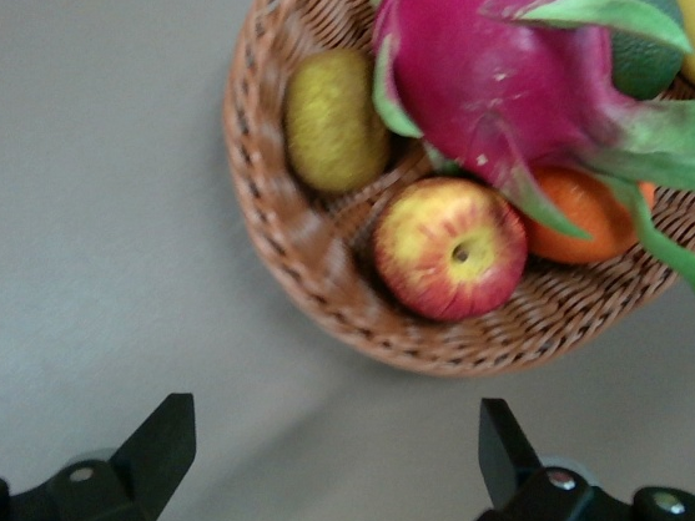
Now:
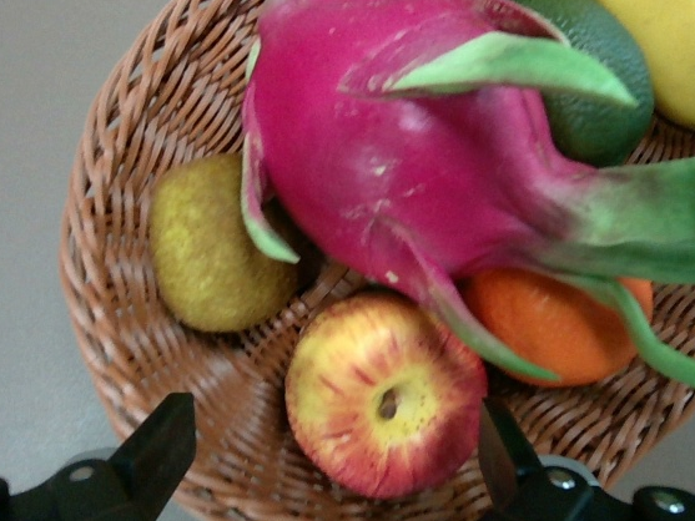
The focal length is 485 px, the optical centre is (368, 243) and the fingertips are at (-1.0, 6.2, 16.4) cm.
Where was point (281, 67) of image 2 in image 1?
out of view
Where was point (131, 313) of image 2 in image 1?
[270, 163]
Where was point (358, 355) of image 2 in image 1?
[447, 214]
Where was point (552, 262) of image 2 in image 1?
[596, 164]
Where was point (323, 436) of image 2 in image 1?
[414, 268]
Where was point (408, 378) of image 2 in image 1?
[476, 236]
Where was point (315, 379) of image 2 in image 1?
[413, 227]
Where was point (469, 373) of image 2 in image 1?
[518, 239]
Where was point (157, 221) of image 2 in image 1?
[301, 94]
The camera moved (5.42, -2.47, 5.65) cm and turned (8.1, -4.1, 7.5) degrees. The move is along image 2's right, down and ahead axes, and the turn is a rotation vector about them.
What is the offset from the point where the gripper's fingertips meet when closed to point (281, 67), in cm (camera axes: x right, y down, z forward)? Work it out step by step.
Match in image 1: out of view, so can't triangulate
Depth by eye ≈ 14.9 cm
Right of the camera = (x - centre x) · depth / focal length = (281 - 368) · 14.9 / 485 = -2.7 cm
Down from the camera = (y - centre y) · depth / focal length = (67 - 243) · 14.9 / 485 = -5.4 cm
From the fingertips = (right, down, depth) - fingertips = (-2.7, -5.4, 14.9) - (-1.0, 6.2, 16.4) = (-1.7, -11.6, -1.5) cm
If I closed now, would that point be between the fingertips? no
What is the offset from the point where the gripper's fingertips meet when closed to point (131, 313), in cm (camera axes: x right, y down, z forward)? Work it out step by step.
Match in image 1: (270, 163)
Lens distortion: small
With the camera's turn undone = (270, 163) rotated by (-8.1, 4.1, -7.5) degrees = (302, 244)
Parallax in x = 302 - 131 = 171 px
Pixels from centre = 302 - 368 = -66 px
Depth = (focal length · move right - pixels from centre · move ahead) / parallax = (485 · 5.42 - (-66) · 5.65) / 171 = (2628.7 - (-372.9)) / 171 = 3001.6 / 171 = 17.6 cm
Right of the camera = (x - centre x) · depth / focal length = (131 - 368) · 17.6 / 485 = -8.6 cm
Down from the camera = (y - centre y) · depth / focal length = (313 - 243) · 17.6 / 485 = 2.5 cm
From the fingertips = (right, down, depth) - fingertips = (-8.6, 2.5, 17.6) - (-1.0, 6.2, 16.4) = (-7.6, -3.7, 1.2) cm
If I closed now, would that point be between the fingertips? no
